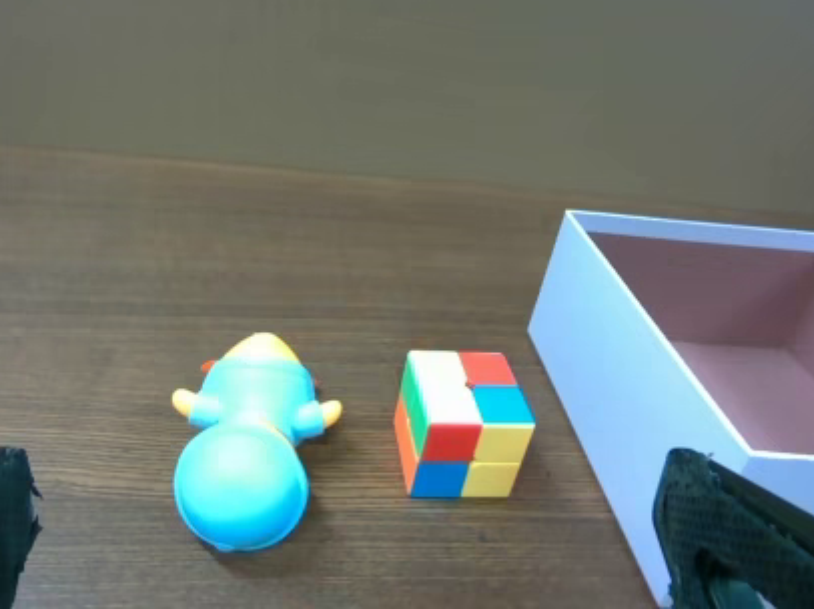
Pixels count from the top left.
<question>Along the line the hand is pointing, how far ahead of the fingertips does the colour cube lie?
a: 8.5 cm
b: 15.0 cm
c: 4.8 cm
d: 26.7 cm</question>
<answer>b</answer>
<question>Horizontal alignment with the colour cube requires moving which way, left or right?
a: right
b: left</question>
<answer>a</answer>
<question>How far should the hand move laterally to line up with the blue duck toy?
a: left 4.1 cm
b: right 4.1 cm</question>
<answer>a</answer>
